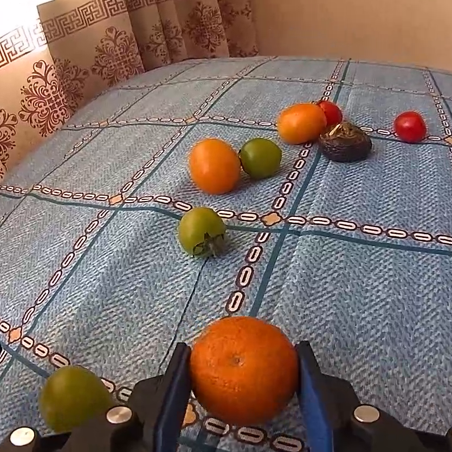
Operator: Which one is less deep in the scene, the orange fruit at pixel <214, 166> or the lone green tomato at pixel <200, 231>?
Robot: The lone green tomato
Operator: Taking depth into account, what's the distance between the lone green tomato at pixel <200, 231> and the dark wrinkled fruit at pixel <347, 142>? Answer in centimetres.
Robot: Around 13.2 centimetres
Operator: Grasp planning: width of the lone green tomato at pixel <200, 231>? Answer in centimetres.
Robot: Around 2.8 centimetres
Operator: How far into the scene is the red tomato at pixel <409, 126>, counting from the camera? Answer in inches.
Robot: Around 9.3 inches
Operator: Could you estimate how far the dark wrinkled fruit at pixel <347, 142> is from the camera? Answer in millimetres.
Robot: Around 227 millimetres
